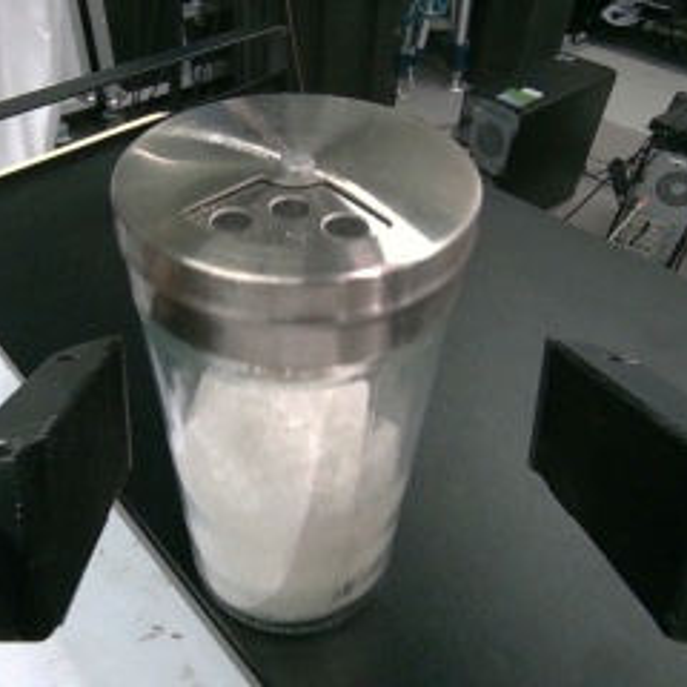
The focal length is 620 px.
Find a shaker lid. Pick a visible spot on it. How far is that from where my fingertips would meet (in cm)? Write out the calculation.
Where the fingertips would meet: pixel (323, 378), depth ≈ 11.2 cm
Shaker lid: pixel (299, 198), depth ≈ 7.7 cm
Forward = object depth - fingertip depth = 7.7 - 11.2 = -3.5 cm
Right of the fingertips ≈ -0.6 cm
Down from the fingertips ≈ -2.4 cm
Distance = sqrt(forward^2 + right^2 + down^2) = sqrt((-3.5)^2 + (-0.6)^2 + (-2.4)^2) = 4.3 cm
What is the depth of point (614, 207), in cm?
176.8
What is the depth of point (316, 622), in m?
0.135
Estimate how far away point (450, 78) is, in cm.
235.3
